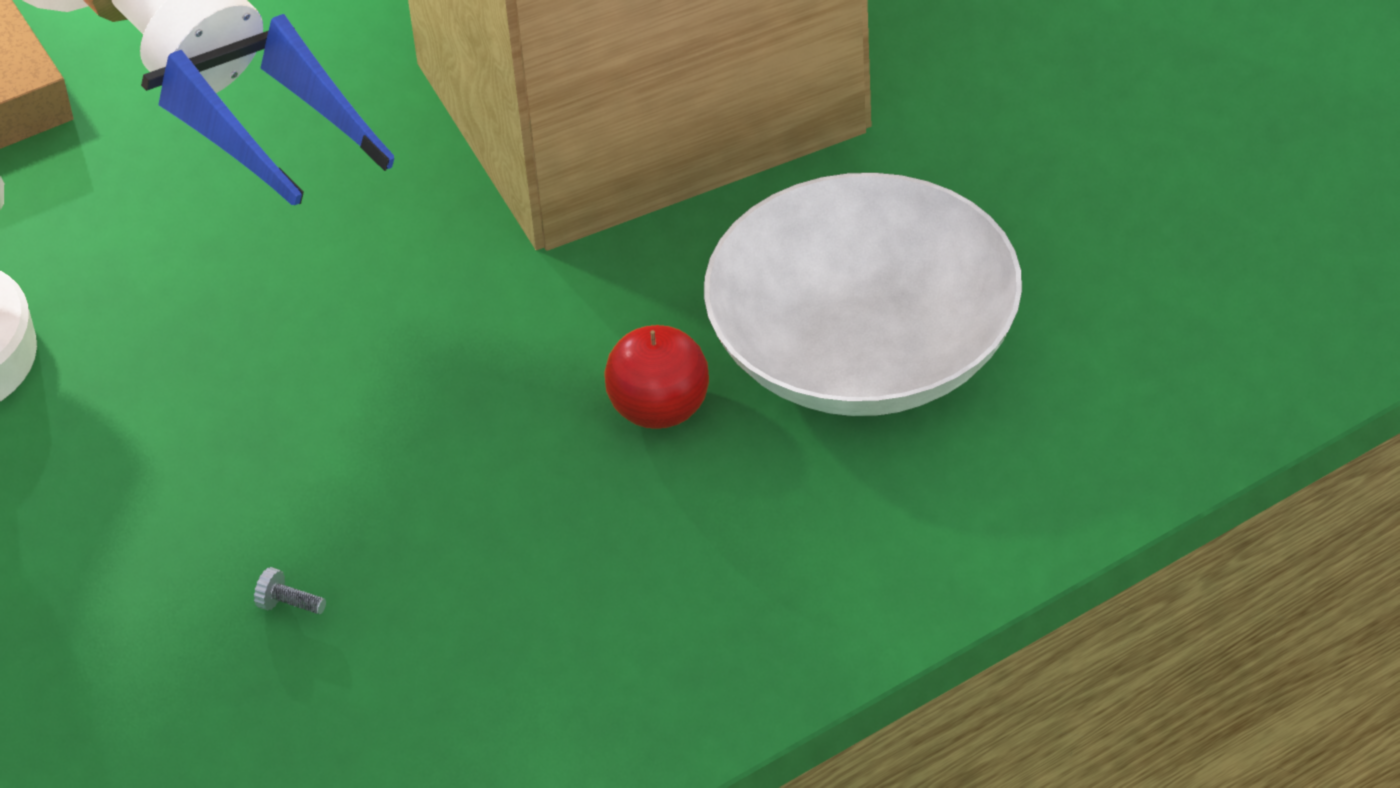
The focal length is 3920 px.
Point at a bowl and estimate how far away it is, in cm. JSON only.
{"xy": [863, 292], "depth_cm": 238.7}
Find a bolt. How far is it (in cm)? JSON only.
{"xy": [278, 591], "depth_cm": 223.8}
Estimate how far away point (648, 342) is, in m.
2.296
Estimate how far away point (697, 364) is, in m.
2.298
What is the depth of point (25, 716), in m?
2.206
